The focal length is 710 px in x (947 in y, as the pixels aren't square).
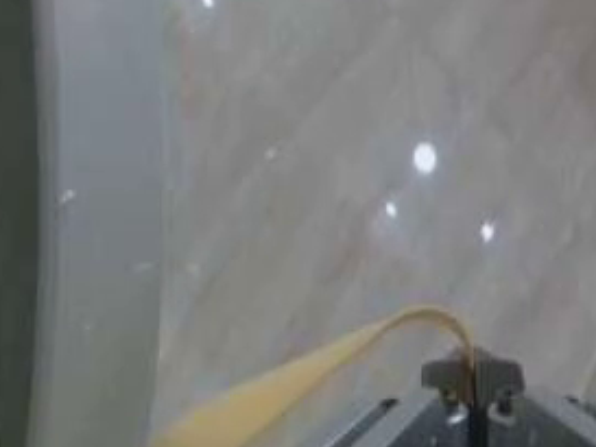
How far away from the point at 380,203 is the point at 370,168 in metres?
0.037

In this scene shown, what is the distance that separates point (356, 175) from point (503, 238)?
0.666ft

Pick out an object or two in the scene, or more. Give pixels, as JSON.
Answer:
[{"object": "strap", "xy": [254, 408]}]

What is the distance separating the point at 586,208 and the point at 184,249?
0.540 meters

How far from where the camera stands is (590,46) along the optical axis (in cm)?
98.8

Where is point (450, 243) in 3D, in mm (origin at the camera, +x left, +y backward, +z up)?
(-192, -877, -19)

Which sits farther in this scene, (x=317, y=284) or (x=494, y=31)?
(x=494, y=31)

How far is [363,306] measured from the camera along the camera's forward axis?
828 mm

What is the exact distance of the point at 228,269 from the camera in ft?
2.645

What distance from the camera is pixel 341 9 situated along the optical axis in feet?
3.113

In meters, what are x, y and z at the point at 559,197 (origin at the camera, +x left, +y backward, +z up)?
(-0.363, -0.941, 0.025)

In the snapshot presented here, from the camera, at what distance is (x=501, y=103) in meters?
0.961

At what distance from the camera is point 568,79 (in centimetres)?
97.0

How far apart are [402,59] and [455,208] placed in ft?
0.560

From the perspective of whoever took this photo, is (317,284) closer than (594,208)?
Yes

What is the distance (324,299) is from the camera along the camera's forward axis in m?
0.818

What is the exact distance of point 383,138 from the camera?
2.951 feet

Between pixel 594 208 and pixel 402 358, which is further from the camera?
pixel 594 208
